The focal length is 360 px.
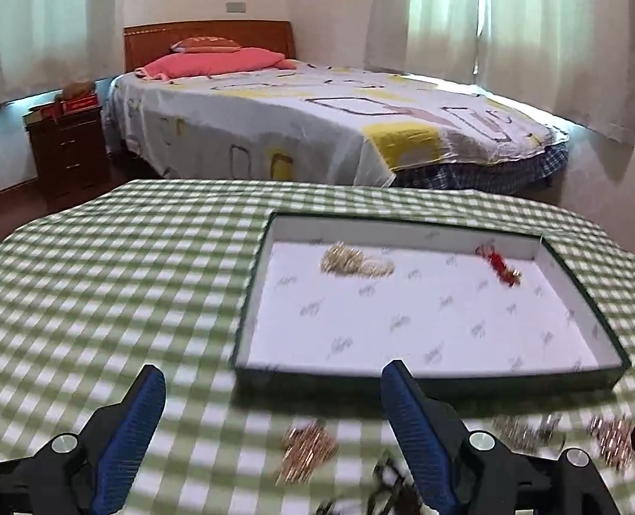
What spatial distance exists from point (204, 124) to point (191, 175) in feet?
0.760

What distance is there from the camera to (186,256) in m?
0.363

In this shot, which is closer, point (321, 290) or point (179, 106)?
point (321, 290)

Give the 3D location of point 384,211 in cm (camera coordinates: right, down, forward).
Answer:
(9.0, -6.2, 48.0)

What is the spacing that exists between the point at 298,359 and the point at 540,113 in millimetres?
1843

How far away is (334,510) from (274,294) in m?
0.195

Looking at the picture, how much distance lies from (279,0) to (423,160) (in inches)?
102.50

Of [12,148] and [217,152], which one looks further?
[12,148]

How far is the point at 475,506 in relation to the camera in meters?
0.053

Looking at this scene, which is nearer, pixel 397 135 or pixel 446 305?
pixel 446 305

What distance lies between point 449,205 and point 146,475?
0.540 metres

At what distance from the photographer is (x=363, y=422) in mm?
217

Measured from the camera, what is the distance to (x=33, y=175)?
5.850 ft

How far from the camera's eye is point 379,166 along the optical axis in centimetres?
61.1

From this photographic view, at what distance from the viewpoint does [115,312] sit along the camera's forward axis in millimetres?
283

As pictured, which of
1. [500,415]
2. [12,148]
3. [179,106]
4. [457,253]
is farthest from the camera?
[12,148]

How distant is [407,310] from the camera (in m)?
0.312

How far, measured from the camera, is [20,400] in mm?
188

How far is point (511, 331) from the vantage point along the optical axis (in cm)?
29.5

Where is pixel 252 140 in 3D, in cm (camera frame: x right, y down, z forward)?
(-15.2, -28.7, 84.1)

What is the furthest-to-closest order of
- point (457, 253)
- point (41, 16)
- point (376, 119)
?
point (41, 16), point (376, 119), point (457, 253)

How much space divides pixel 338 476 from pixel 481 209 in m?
0.503

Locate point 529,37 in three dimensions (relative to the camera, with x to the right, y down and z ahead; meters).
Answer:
(1.054, -1.060, 1.285)
